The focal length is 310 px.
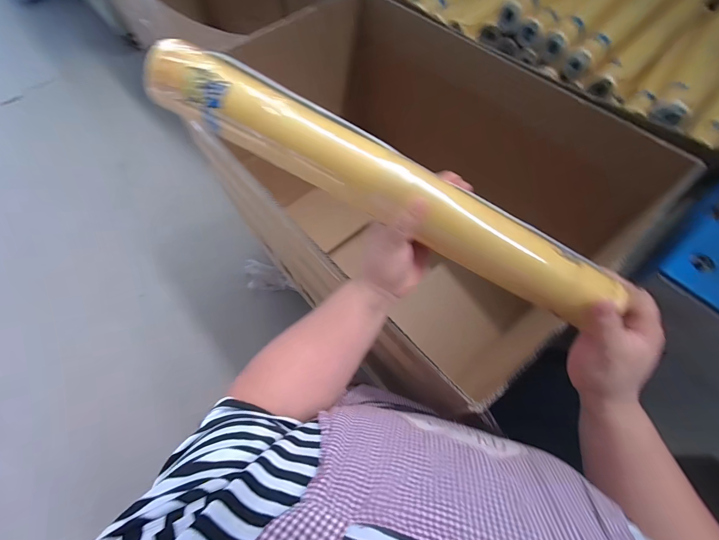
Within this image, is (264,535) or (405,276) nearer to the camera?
(264,535)

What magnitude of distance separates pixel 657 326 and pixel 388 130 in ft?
3.37

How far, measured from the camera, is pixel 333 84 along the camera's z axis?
3.580 ft

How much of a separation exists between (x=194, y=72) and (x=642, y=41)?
3.400 ft

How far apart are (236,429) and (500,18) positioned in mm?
1056

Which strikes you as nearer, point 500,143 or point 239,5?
point 500,143

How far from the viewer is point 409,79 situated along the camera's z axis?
3.331 ft

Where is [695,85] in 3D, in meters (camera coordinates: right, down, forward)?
(0.770, -0.422, 0.721)

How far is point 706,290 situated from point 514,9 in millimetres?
767

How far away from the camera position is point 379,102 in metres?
1.10

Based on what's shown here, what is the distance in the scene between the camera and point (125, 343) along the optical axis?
1686 millimetres

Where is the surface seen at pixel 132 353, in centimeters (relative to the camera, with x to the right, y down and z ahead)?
(-122.3, 44.7, 169.5)

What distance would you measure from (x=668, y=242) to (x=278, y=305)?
123.2 centimetres

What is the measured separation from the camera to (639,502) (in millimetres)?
301

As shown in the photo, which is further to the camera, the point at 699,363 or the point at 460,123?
the point at 460,123

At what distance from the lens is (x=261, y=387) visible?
0.33m

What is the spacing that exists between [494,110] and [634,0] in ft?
1.38

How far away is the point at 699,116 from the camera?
711mm

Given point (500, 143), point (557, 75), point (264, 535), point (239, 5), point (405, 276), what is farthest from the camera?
point (239, 5)

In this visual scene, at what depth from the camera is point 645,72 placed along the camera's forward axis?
781mm

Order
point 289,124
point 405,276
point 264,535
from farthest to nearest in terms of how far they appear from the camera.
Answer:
point 405,276 > point 289,124 > point 264,535

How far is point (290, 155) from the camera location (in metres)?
0.31

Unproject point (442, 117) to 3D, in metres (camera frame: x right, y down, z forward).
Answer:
(0.273, -0.500, 1.031)
